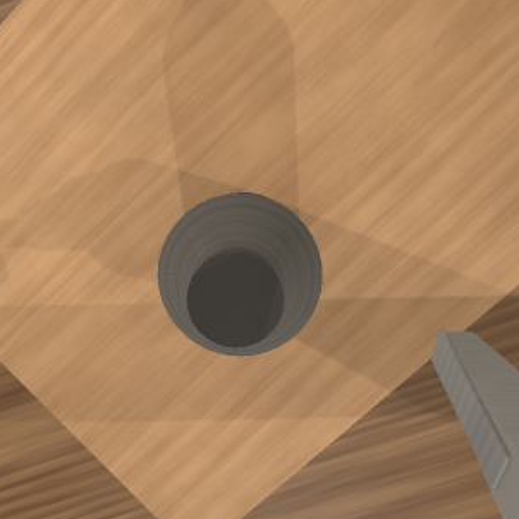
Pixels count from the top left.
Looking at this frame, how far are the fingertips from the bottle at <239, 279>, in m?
0.063 m away.

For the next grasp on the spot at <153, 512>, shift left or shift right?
Left, that's it.

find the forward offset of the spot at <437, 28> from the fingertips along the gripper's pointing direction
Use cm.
Something like 23.6 cm.

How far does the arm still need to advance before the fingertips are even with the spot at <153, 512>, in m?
Roughly 0.111 m ahead of the tips.

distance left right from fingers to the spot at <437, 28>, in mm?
Should be 136 mm to the right.

